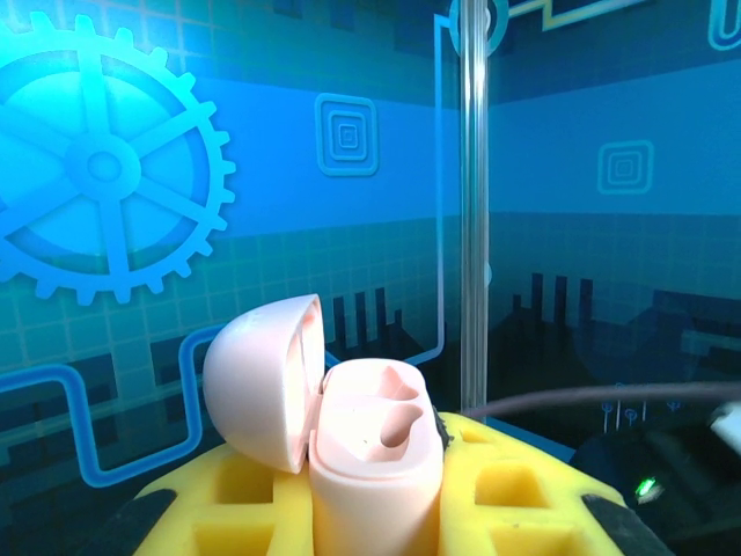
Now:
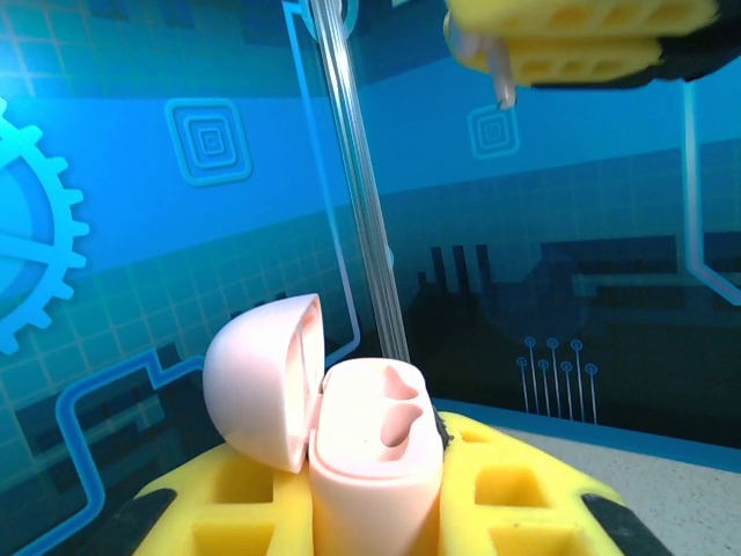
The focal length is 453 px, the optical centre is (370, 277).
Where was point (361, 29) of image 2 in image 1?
[505, 48]
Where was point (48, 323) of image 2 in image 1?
[188, 274]
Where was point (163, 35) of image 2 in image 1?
[327, 34]
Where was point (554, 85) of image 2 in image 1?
moved
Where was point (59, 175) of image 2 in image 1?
[221, 147]
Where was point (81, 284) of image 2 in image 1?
[219, 245]
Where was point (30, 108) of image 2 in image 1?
[212, 86]
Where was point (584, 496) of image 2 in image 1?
on the gripper
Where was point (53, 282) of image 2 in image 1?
[199, 239]
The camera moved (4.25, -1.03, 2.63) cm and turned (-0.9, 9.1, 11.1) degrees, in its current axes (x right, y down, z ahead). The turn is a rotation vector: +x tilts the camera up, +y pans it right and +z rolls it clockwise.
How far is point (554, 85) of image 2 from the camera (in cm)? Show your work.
Match in image 1: it moved, so can't triangulate
Depth ≈ 15.5 cm
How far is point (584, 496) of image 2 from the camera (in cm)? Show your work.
Match in image 1: it moves with the camera, so can't triangulate
Depth ≈ 6.2 cm
